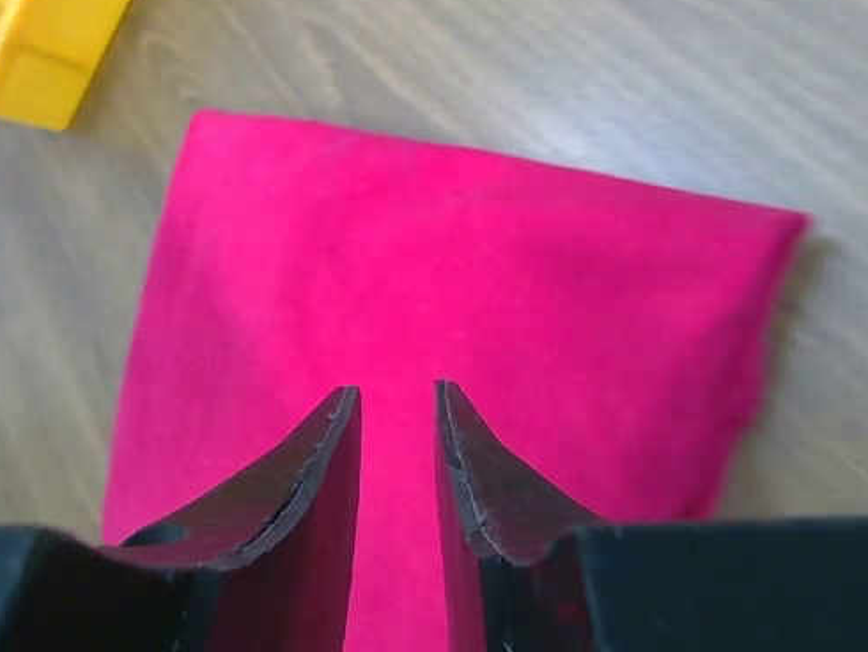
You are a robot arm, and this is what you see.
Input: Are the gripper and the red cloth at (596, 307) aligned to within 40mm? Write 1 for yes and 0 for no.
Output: 0
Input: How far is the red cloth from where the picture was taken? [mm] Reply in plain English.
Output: 226mm, roughly.
